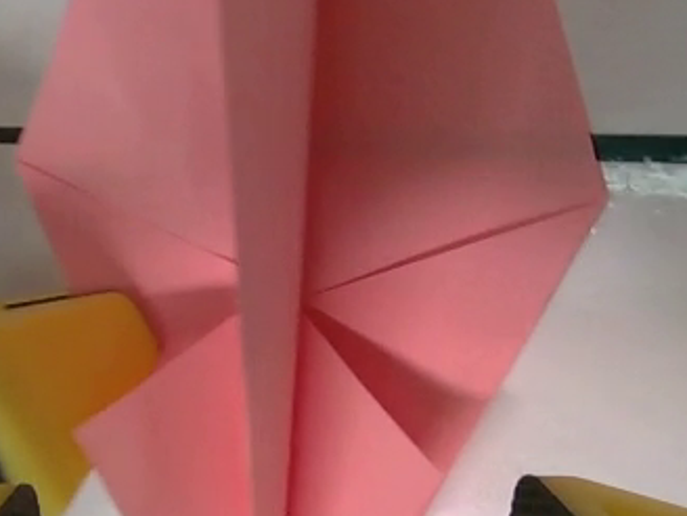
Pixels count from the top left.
How much more remote from the camera is the spot at (93, 129) than the spot at (449, 91) in centimeters? A rough figure will do.
4 cm
How much more remote from the camera is the spot at (72, 53) than the spot at (597, 72) in centimeters? A rough figure will do.
4 cm
Compared with the spot at (478, 414), is the spot at (86, 43) closer to the camera?
no
Estimate how far from the lens the spot at (120, 273) is. (Unit: centimeters) A rough figure will do.
16 cm
